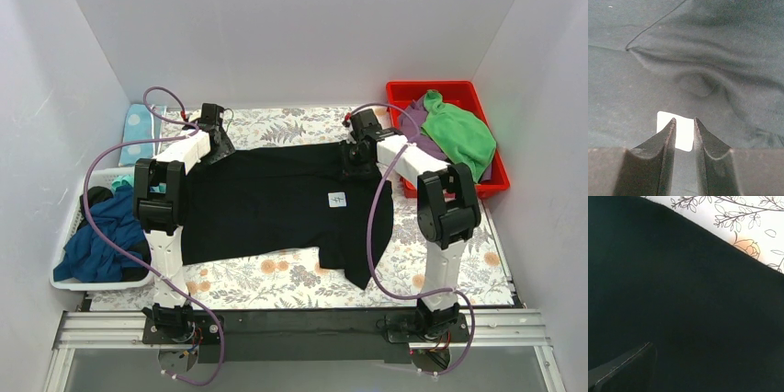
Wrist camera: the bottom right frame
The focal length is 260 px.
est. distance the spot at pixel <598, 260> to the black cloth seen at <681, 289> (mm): 51
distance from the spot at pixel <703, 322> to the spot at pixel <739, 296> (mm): 28
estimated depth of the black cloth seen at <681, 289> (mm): 162
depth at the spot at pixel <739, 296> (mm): 159
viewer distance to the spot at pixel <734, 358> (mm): 167
